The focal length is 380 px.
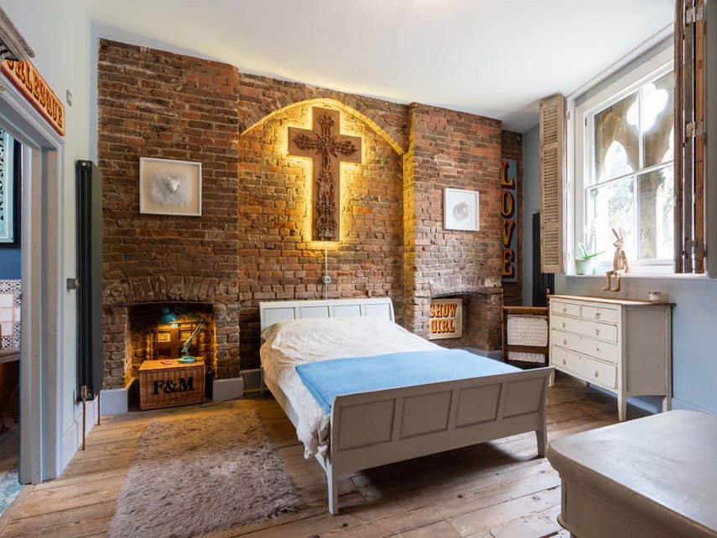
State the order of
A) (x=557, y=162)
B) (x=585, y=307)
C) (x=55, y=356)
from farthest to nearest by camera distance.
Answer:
1. (x=557, y=162)
2. (x=585, y=307)
3. (x=55, y=356)

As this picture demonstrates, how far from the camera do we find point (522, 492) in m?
2.30

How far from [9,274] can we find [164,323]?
1409 mm

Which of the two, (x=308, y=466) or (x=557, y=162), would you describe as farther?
(x=557, y=162)

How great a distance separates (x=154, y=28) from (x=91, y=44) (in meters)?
0.56

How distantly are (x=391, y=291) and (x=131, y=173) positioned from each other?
311cm

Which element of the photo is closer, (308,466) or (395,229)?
(308,466)

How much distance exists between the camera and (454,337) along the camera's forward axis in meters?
5.39

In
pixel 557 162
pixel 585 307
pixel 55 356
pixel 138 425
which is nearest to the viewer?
pixel 55 356

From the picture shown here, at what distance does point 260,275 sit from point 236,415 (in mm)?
1486

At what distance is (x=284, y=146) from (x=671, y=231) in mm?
3884

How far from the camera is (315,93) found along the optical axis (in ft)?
14.3

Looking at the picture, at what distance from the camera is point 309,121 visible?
4.51 metres

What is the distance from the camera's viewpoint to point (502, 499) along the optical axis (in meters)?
2.23

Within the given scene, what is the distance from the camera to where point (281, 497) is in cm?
220

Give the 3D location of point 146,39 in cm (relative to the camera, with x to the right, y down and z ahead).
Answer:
(-192, -208, 344)

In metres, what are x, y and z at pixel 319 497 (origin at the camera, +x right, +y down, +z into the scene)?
(-0.23, 1.33, 2.23)

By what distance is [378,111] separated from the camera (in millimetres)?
4692

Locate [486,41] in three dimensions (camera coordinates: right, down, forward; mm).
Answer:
(1159, -2056, 3506)

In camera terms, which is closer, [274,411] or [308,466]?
[308,466]

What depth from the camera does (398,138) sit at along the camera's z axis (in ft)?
15.7

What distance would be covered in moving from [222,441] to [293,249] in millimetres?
2163

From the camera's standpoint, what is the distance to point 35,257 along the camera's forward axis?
2.36 m
